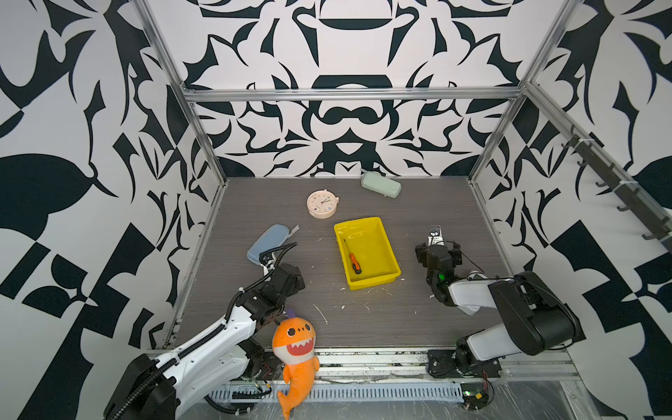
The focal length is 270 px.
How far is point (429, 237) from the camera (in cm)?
82.4
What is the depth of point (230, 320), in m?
0.54
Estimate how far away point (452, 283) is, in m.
0.69
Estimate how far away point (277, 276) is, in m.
0.65
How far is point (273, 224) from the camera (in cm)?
104.0
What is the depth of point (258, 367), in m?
0.69
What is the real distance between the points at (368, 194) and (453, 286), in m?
0.59
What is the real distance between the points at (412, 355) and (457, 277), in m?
0.27
